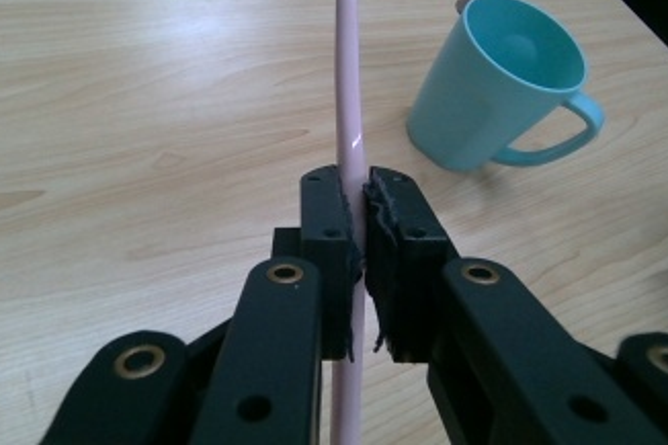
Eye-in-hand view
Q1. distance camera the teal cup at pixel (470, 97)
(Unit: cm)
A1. 28.1 cm

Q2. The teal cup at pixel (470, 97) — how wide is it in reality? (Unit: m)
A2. 0.111 m

